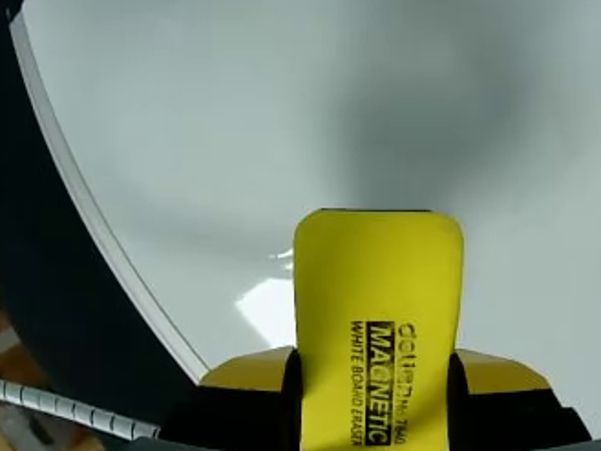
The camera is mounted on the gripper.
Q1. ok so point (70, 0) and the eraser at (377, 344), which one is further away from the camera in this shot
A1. Point (70, 0) is deeper.

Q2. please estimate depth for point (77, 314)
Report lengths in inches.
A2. Depth: 9.8 inches.

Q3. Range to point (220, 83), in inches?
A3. That's 7.9 inches.

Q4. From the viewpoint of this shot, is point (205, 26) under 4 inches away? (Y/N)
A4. N

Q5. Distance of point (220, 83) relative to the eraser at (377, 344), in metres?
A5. About 0.160 metres, straight-line.

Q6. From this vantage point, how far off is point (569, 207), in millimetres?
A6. The depth is 183 millimetres.

